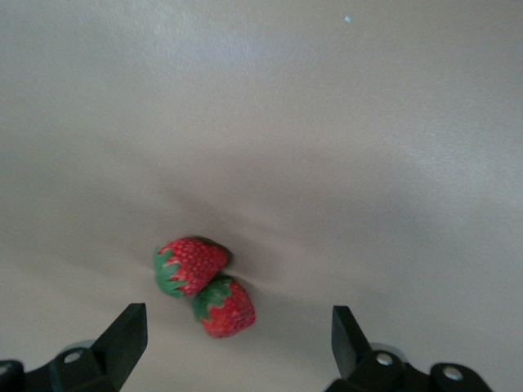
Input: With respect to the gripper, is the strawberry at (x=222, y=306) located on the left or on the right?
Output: left
